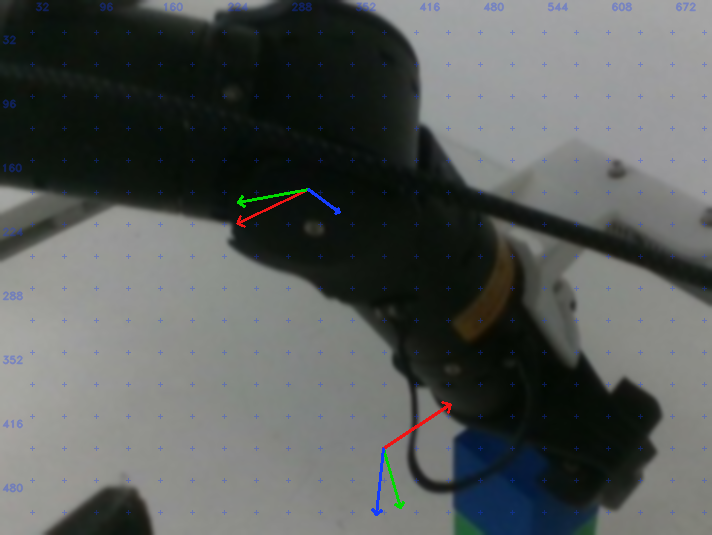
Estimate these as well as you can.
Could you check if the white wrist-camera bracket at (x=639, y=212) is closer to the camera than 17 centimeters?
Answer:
No
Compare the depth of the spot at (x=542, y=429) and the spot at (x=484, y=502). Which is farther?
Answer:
The spot at (x=484, y=502) lies farther out.
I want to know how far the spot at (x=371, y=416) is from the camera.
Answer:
Looks like 67.2 centimeters.
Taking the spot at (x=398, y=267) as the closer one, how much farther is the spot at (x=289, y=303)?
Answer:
I'd say 47.5 centimeters.
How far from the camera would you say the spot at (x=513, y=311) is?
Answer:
The camera is 33.5 centimeters from the spot at (x=513, y=311).
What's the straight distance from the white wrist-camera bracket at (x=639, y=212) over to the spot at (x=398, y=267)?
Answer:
They're about 12.0 centimeters apart.
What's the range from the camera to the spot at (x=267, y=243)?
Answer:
27.8 centimeters, roughly.
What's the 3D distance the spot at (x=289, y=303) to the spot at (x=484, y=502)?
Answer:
Just about 34.9 centimeters.
